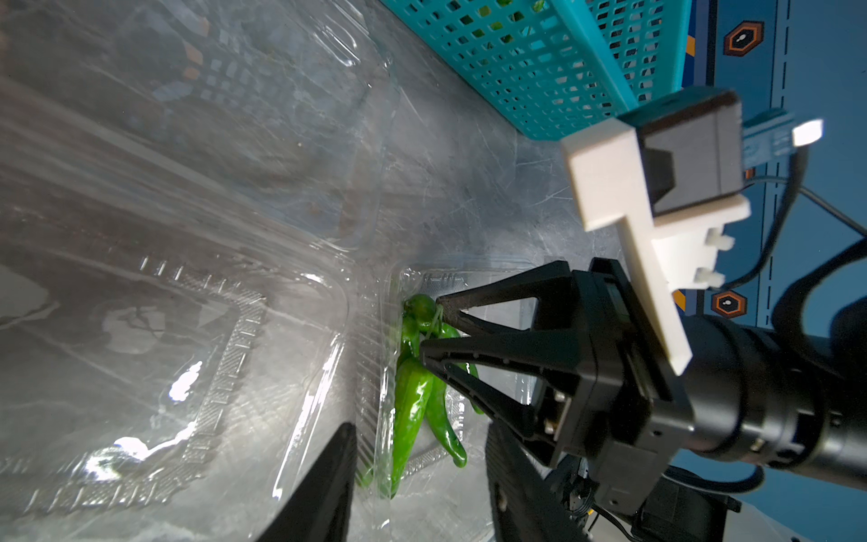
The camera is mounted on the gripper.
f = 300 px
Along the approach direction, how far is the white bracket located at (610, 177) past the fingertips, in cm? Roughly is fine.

Close to 4 centimeters.

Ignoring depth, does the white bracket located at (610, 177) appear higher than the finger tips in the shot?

Yes.

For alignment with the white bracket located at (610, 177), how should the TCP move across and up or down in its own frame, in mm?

It's 64 millimeters right and 67 millimeters up.

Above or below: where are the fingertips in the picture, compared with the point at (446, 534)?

In the picture, the fingertips are above the point at (446, 534).

